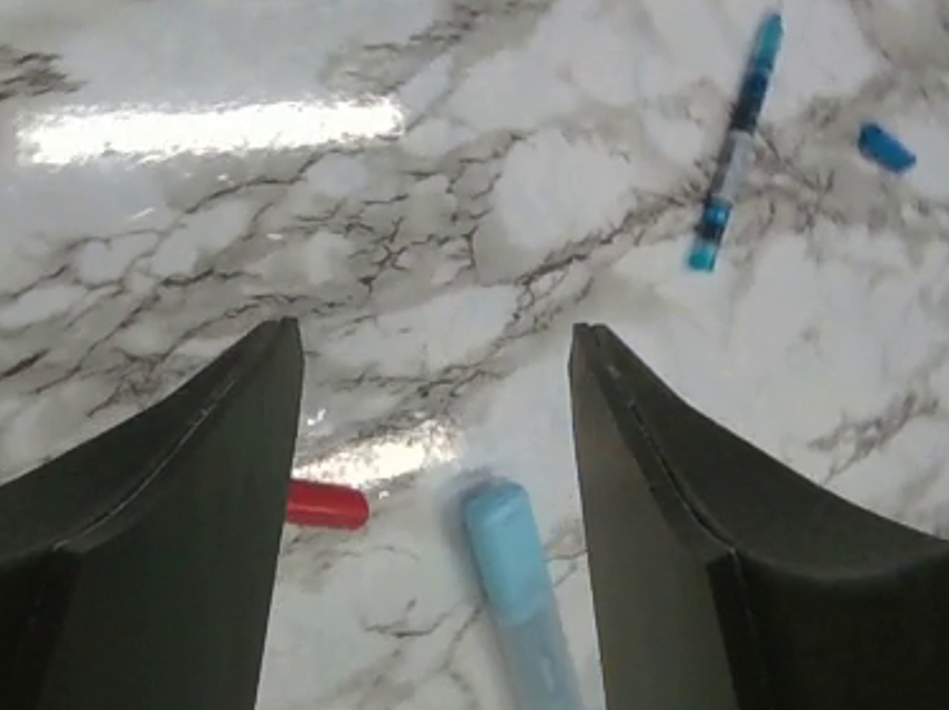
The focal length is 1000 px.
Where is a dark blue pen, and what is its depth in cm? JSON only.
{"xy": [728, 181], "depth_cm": 40.5}
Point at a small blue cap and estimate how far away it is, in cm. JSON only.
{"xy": [881, 143], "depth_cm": 46.4}
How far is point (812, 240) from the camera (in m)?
0.45
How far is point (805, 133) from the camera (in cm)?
44.3
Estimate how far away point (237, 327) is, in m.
0.30
